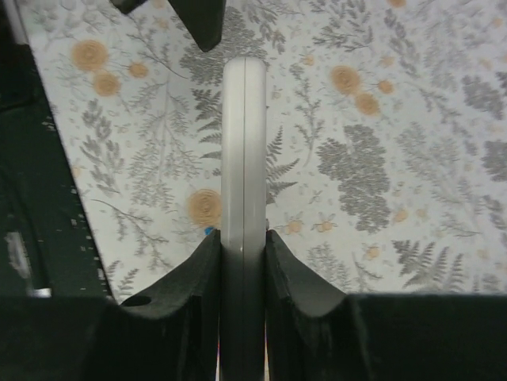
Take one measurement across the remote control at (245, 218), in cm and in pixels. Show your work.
Actual size ≈ 1.6 cm
Edges: (222, 218), (265, 219)
Size in the image = sqrt((265 - 222)^2 + (219 - 218)^2) = 43 px
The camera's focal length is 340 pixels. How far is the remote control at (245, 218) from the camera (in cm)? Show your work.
Distance = focal length * actual size / size in the image = 340 * 1.6 / 43 = 12.7 cm
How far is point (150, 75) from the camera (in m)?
0.387
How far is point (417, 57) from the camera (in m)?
0.455
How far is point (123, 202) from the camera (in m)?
0.350
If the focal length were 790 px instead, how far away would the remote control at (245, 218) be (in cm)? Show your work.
Distance = focal length * actual size / size in the image = 790 * 1.6 / 43 = 29.4 cm
